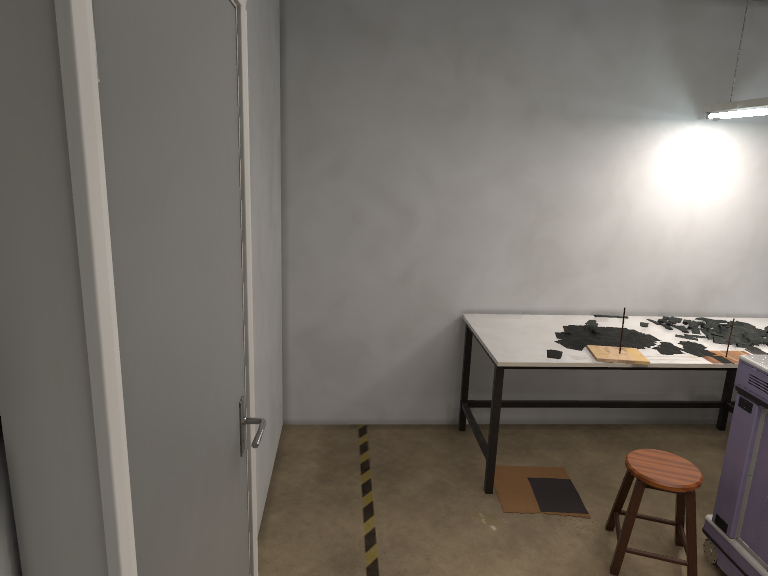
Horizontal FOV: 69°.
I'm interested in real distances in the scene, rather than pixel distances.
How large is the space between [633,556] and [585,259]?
5.461ft

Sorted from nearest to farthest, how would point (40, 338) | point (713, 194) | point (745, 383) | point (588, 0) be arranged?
point (40, 338), point (745, 383), point (588, 0), point (713, 194)

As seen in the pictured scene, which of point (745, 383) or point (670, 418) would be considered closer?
point (745, 383)

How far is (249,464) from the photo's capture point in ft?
4.952

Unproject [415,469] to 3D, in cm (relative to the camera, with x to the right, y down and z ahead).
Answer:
(17.4, 100.4, 306.7)

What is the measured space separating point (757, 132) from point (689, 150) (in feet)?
1.376

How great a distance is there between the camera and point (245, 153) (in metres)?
1.323

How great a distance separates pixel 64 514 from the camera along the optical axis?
23.84 inches

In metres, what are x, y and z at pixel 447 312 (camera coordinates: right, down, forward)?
(0.391, 0.151, 3.417)

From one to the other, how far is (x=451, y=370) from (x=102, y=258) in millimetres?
3106

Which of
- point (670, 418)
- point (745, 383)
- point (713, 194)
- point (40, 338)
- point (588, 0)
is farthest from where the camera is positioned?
point (670, 418)

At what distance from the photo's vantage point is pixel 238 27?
125.2 cm

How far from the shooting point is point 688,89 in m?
3.202

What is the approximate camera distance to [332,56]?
3.024 meters

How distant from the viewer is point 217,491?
3.745 feet

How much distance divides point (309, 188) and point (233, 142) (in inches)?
77.04

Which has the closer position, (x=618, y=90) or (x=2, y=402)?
(x=2, y=402)

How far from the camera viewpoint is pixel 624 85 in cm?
317.1

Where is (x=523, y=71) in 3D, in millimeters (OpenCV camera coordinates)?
(783, -1215, 3113)

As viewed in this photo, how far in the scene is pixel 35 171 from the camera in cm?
52.0

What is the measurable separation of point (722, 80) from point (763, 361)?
73.46 inches

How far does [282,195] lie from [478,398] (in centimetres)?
176.3

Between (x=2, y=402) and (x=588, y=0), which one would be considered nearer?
(x=2, y=402)
